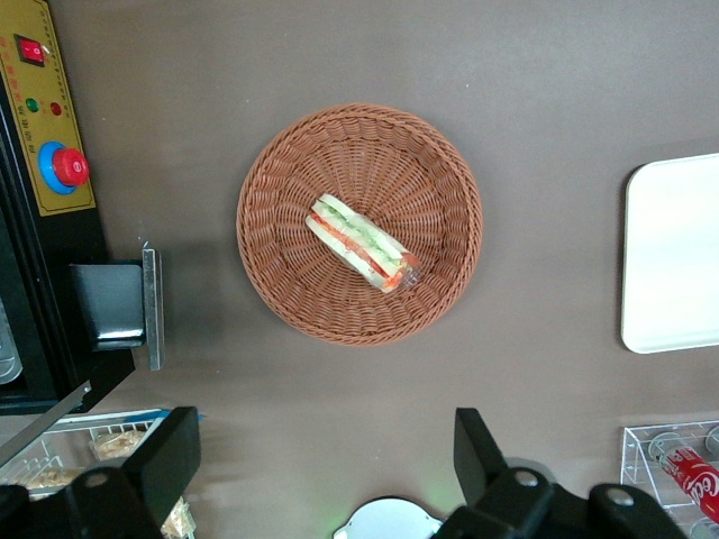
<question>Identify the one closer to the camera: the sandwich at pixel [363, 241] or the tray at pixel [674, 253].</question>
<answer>The sandwich</answer>
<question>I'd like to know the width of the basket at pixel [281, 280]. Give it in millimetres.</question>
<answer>Around 292 mm</answer>
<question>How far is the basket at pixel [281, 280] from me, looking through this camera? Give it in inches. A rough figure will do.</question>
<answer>Around 22 in</answer>
